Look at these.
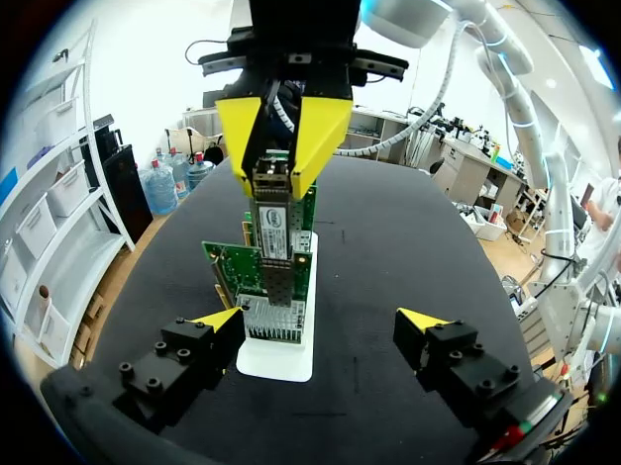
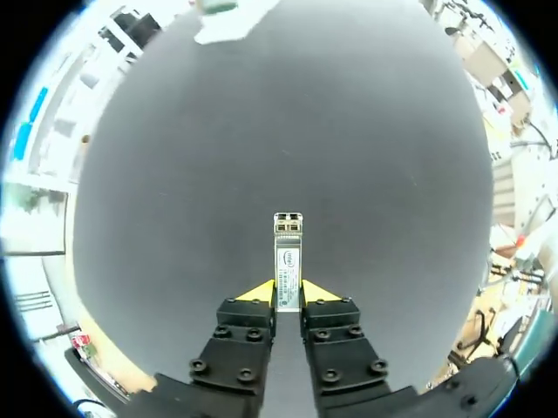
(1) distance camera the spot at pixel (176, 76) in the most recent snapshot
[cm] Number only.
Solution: 16.3
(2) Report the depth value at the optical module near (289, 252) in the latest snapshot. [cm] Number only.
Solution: 9.2
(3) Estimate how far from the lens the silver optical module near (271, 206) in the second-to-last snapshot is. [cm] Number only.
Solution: 8.1
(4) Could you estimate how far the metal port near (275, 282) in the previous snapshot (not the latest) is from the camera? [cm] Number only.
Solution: 11.2
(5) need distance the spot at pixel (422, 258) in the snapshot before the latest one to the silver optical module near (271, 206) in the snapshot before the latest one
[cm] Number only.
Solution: 32.9
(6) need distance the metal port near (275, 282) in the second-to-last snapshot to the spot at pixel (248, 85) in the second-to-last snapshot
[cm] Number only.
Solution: 10.8
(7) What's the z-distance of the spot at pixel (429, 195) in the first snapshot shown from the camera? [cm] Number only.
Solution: 51.7
